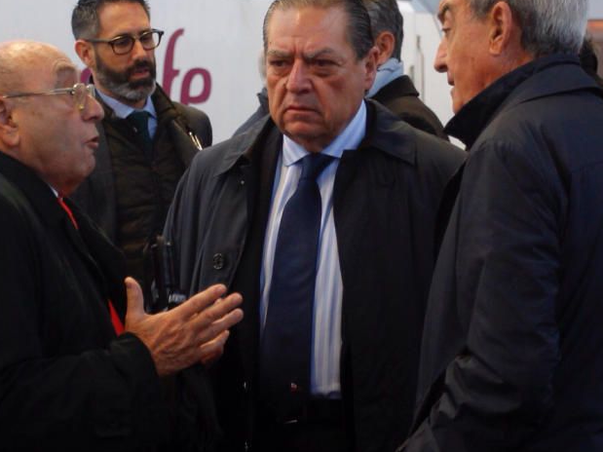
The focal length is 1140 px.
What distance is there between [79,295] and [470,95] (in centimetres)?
81

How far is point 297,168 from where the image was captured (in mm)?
2605

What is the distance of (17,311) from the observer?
78.0 inches

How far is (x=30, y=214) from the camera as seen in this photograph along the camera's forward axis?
208 cm

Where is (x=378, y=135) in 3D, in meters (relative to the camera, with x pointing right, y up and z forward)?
(0.17, 0.20, 2.60)

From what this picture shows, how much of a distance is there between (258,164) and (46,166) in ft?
1.88

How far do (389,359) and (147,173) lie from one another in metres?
1.51

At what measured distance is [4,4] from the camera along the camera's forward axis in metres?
5.94

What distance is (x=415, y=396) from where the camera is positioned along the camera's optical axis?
241 centimetres

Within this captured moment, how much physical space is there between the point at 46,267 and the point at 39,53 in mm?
464

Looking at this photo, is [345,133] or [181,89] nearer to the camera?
[345,133]

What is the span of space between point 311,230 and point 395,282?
22 cm

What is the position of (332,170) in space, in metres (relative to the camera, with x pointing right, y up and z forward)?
(0.07, 0.12, 2.58)

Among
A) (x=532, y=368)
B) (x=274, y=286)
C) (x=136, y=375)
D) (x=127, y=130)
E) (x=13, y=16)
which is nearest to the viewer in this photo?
(x=532, y=368)

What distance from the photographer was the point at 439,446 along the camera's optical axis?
6.03 ft

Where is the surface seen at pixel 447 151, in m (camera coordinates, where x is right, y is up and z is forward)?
(0.34, 0.17, 2.66)

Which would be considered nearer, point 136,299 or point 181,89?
point 136,299

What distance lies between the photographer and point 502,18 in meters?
2.03

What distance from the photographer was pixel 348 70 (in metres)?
2.56

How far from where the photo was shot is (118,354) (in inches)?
83.4

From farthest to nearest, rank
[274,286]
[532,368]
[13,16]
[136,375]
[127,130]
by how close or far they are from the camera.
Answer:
[13,16] → [127,130] → [274,286] → [136,375] → [532,368]

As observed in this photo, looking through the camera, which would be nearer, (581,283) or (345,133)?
(581,283)

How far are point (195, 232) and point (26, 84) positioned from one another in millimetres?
665
